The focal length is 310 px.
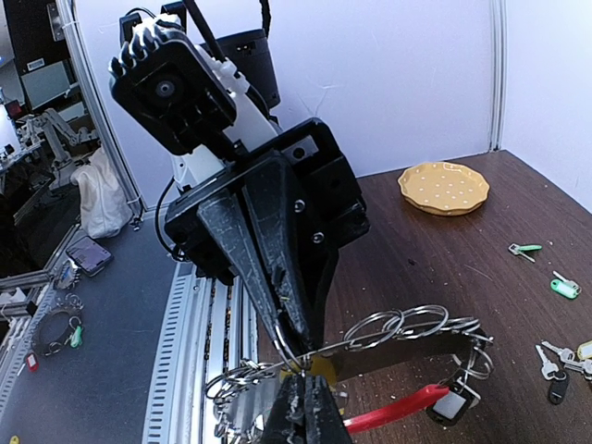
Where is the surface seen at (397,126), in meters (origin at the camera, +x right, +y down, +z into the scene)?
(0.244, -0.235, 0.742)

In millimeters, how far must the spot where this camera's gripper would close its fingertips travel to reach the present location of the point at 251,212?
72

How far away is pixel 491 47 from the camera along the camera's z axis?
0.64m

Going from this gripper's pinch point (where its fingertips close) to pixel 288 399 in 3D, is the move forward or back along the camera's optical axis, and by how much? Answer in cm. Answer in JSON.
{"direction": "back", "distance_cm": 1.7}

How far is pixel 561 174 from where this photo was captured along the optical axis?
548 millimetres

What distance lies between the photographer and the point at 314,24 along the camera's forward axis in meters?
0.59

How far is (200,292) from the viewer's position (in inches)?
19.82

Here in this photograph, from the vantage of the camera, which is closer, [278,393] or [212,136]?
[278,393]

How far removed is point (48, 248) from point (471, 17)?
3312 millimetres

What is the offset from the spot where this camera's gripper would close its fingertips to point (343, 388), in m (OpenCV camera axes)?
(0.050, 0.145, 0.243)

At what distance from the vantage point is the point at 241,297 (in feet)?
1.59

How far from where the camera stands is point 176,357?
40.1 cm

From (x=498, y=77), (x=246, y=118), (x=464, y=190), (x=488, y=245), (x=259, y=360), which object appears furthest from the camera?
(x=498, y=77)

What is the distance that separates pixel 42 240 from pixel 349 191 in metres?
3.44

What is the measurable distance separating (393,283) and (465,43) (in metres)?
0.63

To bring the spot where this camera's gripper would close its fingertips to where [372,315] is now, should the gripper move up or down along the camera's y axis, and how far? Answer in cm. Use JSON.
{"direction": "down", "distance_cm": 7.8}

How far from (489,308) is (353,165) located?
508 mm

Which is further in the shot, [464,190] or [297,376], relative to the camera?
[464,190]

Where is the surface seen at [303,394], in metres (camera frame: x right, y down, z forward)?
(0.001, 0.049, 0.078)

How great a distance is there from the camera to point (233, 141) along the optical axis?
0.492ft

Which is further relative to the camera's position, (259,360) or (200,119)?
(259,360)

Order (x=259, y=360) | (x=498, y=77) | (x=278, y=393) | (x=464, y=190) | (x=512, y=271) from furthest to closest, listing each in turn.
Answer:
1. (x=498, y=77)
2. (x=464, y=190)
3. (x=512, y=271)
4. (x=259, y=360)
5. (x=278, y=393)

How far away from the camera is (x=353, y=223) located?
17.0 cm

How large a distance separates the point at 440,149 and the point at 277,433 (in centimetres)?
86.0

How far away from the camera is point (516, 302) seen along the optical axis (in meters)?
0.37

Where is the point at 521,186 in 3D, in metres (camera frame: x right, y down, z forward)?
(0.500, -0.075, 0.588)

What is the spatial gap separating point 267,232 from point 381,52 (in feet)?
2.22
